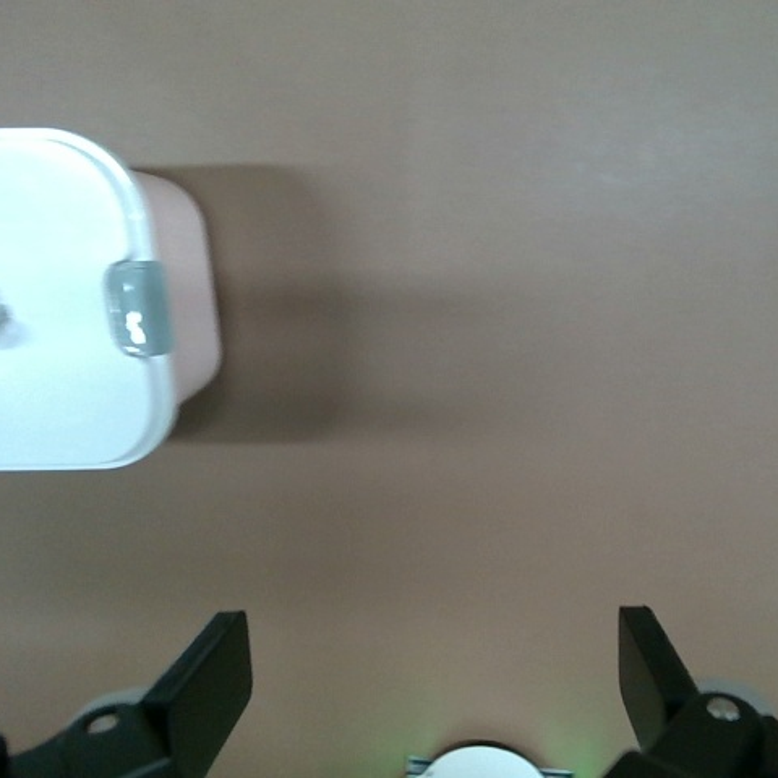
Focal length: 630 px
What's the sideways correction so the jaws line up with the lid at pixel 64,388? A rough figure will do. Say it as you would aloud.
=> Left: twenty-eight centimetres
Looking at the wrist feed, should the fingers be moved up or down to point at the lid at pixel 64,388?
=> Up
If we only count the gripper's forward direction, how far is the lid at pixel 64,388 from the fingertips? A rough figure will do. Say it as you would aloud.
=> Twenty-nine centimetres
